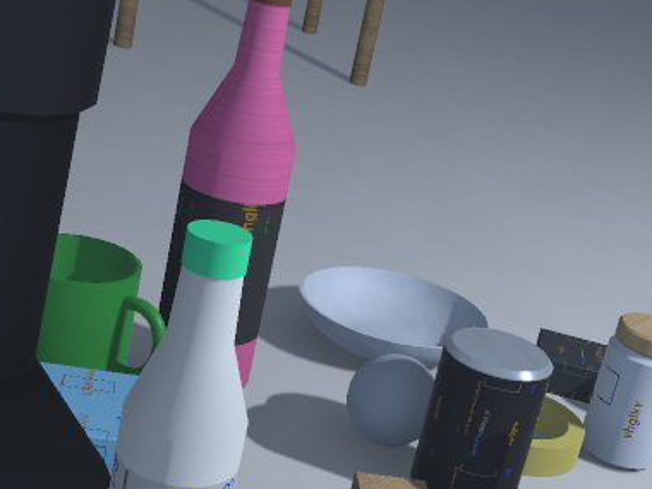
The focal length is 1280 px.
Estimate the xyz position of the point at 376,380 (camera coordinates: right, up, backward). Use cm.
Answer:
(3.5, -9.5, -89.1)

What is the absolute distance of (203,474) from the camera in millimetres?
592

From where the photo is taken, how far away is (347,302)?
1.132 meters

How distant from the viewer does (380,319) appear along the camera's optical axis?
113.3 centimetres

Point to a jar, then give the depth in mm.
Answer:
[637, 392], 934 mm

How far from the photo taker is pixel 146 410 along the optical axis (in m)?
0.588

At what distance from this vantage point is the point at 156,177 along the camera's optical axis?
139.9 centimetres

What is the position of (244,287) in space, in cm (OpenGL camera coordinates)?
(-5.8, -3.1, -91.6)

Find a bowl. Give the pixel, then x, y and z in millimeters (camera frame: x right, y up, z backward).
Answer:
[386, 311], at (54, -60, -1141)

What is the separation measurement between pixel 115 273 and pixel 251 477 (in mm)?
194

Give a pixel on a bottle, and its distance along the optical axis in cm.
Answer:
(174,476), 58.9 cm

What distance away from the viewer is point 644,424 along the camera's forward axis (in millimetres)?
941

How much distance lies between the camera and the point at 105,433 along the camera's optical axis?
78.2 centimetres

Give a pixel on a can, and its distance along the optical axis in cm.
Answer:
(481,421), 82.2 cm

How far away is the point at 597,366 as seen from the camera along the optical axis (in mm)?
1067
